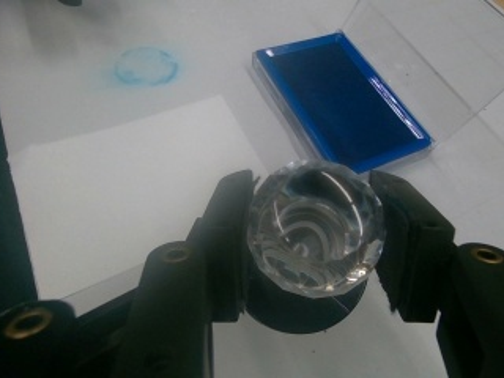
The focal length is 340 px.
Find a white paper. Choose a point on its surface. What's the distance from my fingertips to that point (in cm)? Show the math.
Where the fingertips would meet: pixel (309, 208), depth ~ 11.2 cm
White paper: pixel (115, 185), depth ~ 22.0 cm
Forward = object depth - fingertip depth = 22.0 - 11.2 = 10.8 cm
Right of the fingertips ~ -11.6 cm
Down from the fingertips ~ -0.9 cm
Total distance = sqrt(forward**2 + right**2 + down**2) = sqrt(10.8**2 + (-11.6)**2 + (-0.9)**2) = 15.9 cm
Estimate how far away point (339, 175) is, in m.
0.088
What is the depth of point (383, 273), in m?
0.091
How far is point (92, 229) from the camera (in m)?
0.204
